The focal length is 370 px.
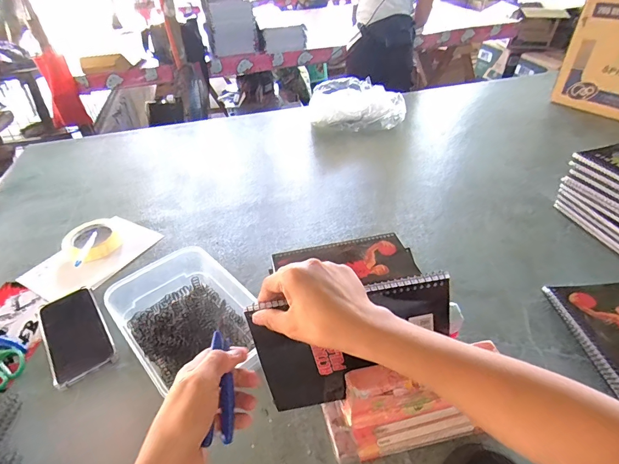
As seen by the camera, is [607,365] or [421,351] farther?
[607,365]

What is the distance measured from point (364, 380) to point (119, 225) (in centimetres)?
62.1

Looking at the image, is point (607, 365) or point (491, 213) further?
point (491, 213)

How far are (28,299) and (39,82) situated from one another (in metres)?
1.875

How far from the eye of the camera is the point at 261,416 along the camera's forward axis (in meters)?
0.443

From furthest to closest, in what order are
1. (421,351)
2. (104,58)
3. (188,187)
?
(104,58) > (188,187) > (421,351)

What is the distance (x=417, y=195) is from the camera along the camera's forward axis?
2.635ft

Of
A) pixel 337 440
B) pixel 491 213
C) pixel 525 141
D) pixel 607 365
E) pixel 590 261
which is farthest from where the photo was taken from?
pixel 525 141

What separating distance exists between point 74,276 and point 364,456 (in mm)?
552

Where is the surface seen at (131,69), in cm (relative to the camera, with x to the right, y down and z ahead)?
(-92.0, -84.0, 186.8)

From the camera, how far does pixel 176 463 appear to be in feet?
0.850

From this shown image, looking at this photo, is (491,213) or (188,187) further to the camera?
(188,187)

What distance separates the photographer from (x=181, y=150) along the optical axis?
1031mm

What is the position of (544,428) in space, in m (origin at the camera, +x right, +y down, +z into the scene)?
(0.163, 0.137, 0.264)

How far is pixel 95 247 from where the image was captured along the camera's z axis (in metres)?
0.694

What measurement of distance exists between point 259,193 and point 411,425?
1.867 feet

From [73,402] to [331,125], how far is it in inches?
35.60

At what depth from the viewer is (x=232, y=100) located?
2466mm

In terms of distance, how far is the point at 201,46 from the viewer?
204.4cm

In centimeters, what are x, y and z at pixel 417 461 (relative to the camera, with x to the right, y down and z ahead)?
(11.6, 24.8, 40.3)

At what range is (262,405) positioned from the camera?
1.477 ft

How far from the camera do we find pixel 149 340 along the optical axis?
0.493m

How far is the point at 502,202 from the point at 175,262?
2.199ft
